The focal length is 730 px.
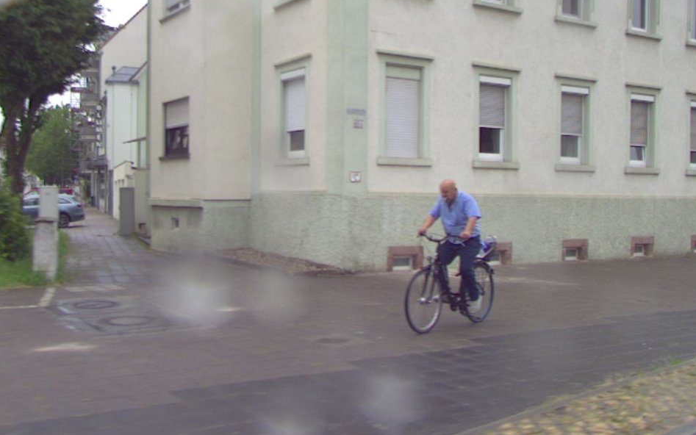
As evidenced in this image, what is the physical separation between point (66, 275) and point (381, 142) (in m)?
6.47

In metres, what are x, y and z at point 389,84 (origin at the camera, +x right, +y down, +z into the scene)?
(0.81, -2.57, 14.83)

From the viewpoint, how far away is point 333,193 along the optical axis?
14.3 meters

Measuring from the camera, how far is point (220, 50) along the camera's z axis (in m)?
16.3

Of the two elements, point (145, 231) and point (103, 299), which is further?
point (145, 231)

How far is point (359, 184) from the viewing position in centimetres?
1425

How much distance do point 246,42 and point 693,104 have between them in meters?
12.2

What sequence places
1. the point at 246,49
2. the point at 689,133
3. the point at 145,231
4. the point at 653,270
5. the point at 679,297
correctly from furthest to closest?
1. the point at 145,231
2. the point at 689,133
3. the point at 246,49
4. the point at 653,270
5. the point at 679,297

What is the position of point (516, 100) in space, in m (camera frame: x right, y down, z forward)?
(3.70, -2.53, 16.84)

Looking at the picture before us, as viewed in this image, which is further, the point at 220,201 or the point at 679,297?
the point at 220,201

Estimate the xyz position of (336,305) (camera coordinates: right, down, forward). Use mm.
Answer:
(-172, 1118, 9777)

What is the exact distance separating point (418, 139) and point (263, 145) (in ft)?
12.0

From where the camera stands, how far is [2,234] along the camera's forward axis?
13310mm

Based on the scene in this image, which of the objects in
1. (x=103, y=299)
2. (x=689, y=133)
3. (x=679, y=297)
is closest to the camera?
(x=103, y=299)

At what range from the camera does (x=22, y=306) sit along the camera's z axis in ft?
29.6

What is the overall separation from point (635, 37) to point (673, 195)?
13.6ft

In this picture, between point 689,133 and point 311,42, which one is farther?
point 689,133

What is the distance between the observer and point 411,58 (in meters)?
15.0

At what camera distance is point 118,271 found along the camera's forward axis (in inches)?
520

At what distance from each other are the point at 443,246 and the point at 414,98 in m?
7.17

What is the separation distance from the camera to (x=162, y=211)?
1836 centimetres

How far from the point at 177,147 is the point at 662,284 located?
1087 cm

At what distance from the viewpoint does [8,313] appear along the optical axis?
8468 mm
